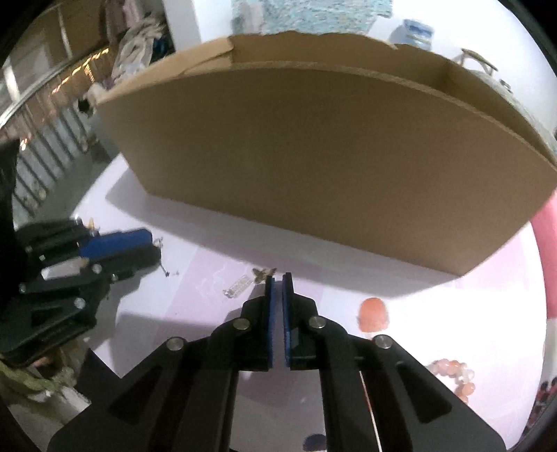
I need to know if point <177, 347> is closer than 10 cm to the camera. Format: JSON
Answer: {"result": true}
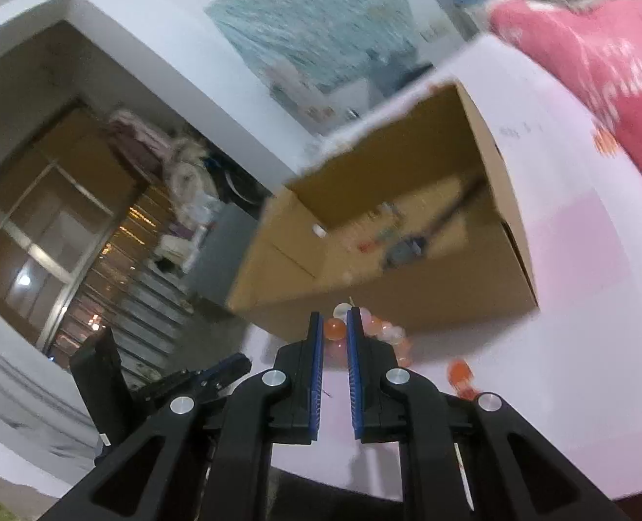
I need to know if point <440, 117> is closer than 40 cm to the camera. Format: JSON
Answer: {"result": true}
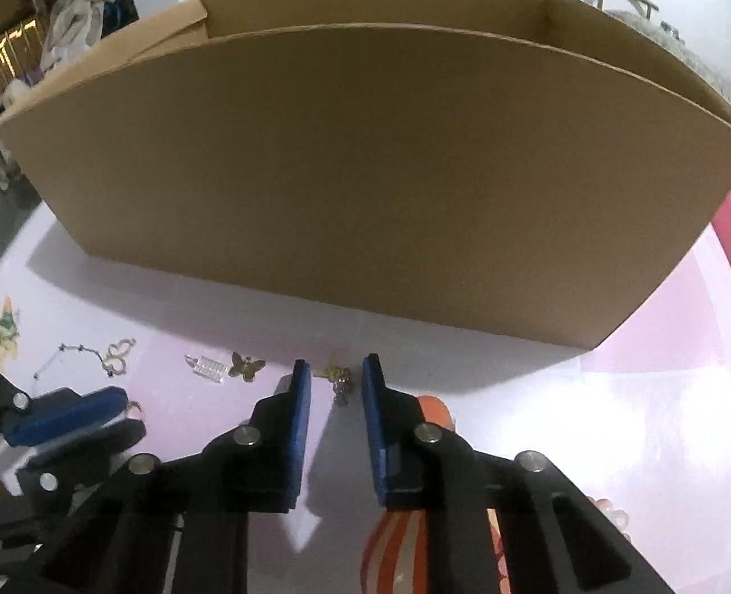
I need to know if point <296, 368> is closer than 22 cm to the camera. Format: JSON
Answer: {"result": true}
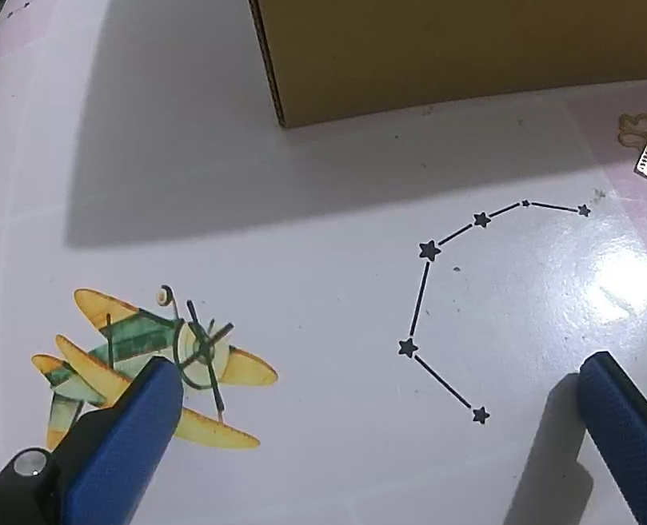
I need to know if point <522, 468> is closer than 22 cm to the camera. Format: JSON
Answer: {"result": true}
